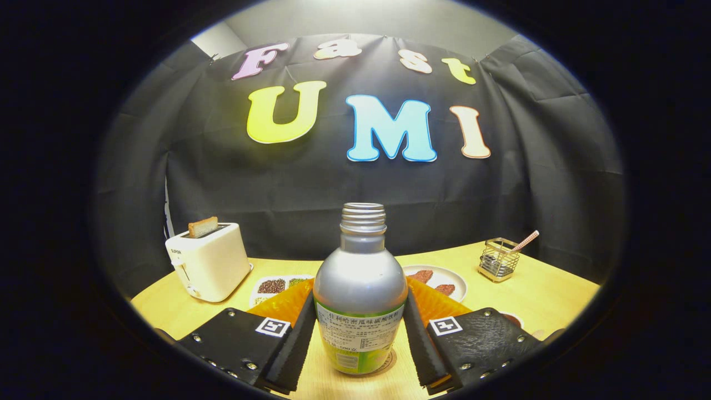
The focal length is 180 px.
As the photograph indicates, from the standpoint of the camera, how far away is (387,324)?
9.3 centimetres

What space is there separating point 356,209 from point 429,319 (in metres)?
0.084

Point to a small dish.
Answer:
[514,318]

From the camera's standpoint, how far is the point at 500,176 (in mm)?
659

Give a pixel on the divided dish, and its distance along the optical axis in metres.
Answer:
(274,286), 0.362 metres

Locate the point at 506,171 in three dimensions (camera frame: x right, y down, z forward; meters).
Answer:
(0.708, -0.198, 0.656)

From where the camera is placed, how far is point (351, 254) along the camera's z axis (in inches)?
4.10

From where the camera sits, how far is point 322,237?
587 mm

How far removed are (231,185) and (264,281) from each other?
40.2cm

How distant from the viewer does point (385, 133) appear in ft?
1.861

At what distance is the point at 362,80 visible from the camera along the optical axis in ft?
1.783

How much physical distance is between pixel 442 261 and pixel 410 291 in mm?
444

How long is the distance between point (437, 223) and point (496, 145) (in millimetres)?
548

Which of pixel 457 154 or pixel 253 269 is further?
pixel 457 154

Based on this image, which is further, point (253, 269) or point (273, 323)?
point (253, 269)

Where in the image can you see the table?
(550,289)

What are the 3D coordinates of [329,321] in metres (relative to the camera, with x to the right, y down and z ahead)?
(-0.020, 0.084, 0.094)

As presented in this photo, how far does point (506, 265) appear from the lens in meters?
0.334

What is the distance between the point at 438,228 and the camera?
634 millimetres

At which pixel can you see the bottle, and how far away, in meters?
(360, 294), 0.089 meters

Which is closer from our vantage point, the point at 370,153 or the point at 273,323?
the point at 273,323

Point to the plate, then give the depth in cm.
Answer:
(441,278), 37.6 cm
